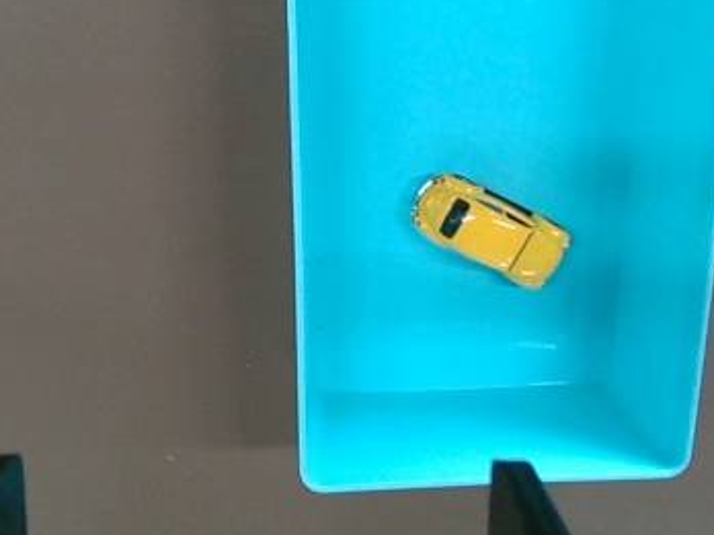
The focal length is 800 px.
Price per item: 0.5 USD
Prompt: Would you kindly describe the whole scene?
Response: A bright blue plastic bin sits on a plain brownish-grey surface, with a small yellow toy car lying inside it. Dark gripper tips are visible along the bottom edge of the photo.

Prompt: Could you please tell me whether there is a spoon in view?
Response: No, there isn't.

Prompt: What's the distance from my viewpoint to the spot at (380, 439)? [cm]
Response: Roughly 54.5 centimetres

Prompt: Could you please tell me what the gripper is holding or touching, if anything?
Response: The gripper doesn't appear to be holding anything.

Prompt: What depth does the camera see the car at pixel (489, 232) at? [cm]
Response: Roughly 52.1 centimetres

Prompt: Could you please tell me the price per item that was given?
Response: 0.5 USD

Prompt: How far is the spot at (591, 343) from where the picture was taken? [cm]
Response: Roughly 59.0 centimetres

